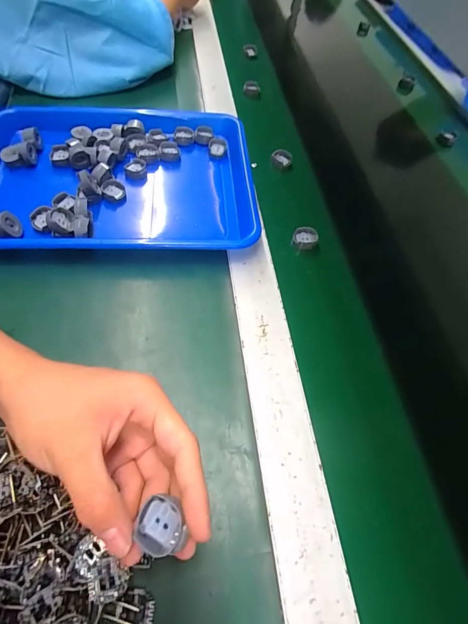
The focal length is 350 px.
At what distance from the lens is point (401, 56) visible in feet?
3.207

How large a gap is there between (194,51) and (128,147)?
1.189 feet

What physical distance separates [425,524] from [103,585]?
0.693 meters

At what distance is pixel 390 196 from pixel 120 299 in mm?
1307

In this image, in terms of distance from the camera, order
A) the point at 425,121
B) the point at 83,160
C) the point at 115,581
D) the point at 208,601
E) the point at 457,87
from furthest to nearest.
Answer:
1. the point at 425,121
2. the point at 457,87
3. the point at 83,160
4. the point at 208,601
5. the point at 115,581

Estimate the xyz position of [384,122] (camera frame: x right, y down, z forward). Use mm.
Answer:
(494, -630, 1154)

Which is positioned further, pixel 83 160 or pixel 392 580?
pixel 392 580

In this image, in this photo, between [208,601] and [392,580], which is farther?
[392,580]

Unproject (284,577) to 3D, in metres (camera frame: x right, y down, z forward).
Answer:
(0.034, 0.180, 0.253)

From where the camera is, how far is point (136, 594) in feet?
0.775

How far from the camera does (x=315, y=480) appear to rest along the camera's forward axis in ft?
0.940

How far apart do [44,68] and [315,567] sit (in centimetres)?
66.6

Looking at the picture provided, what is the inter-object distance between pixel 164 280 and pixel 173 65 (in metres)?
0.431

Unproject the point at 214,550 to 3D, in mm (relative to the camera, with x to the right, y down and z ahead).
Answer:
(-15, 167, 258)

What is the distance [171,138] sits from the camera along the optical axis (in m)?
0.466

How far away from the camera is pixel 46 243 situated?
339mm

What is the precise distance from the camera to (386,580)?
26.34 inches

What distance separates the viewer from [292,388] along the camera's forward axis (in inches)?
12.64

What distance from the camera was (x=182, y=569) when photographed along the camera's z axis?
251 millimetres

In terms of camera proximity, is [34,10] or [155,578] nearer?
[155,578]

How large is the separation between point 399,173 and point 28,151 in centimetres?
126.9

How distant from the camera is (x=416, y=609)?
62.9cm

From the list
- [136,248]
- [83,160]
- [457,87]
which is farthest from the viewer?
[457,87]
